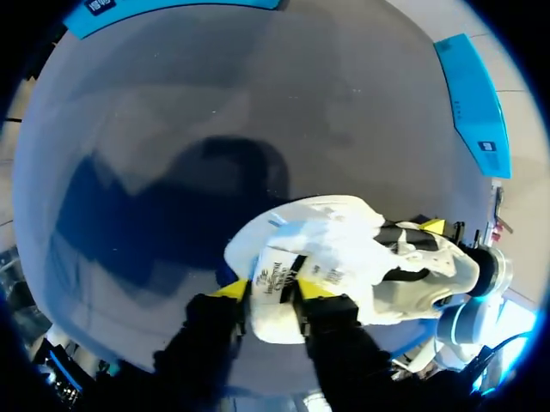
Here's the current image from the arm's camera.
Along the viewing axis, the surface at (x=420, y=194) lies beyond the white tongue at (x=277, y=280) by 10 cm.
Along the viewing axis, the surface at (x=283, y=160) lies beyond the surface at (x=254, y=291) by 5 cm.
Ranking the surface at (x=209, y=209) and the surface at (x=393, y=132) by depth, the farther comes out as the surface at (x=393, y=132).
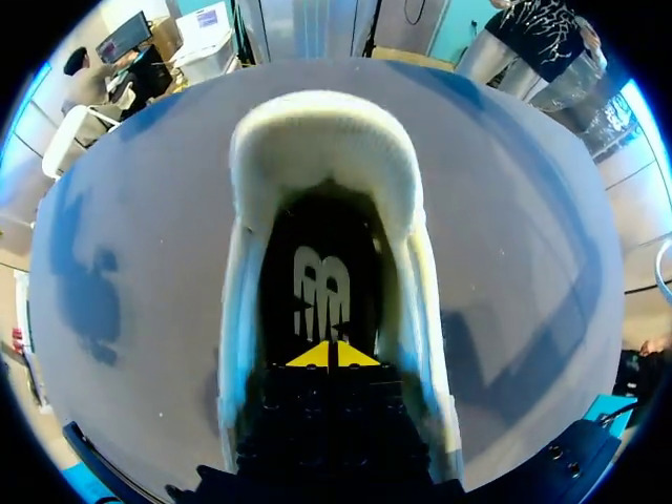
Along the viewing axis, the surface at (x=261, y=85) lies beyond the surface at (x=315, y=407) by 13 cm.
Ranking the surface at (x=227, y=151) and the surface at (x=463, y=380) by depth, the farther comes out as the surface at (x=227, y=151).
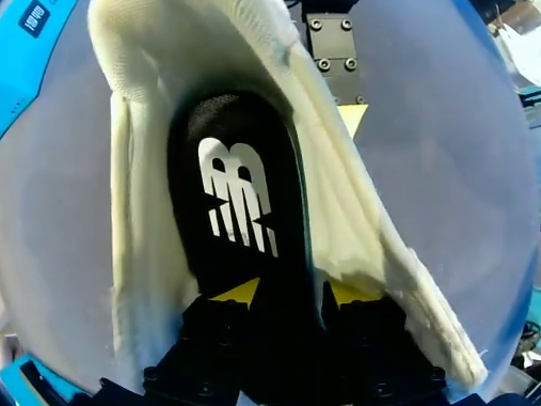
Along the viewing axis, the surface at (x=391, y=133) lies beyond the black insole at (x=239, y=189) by 4 cm.
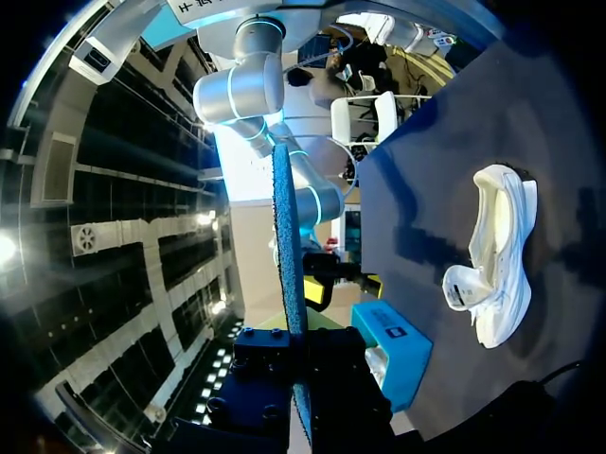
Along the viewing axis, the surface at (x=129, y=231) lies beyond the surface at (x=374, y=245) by 232 cm.
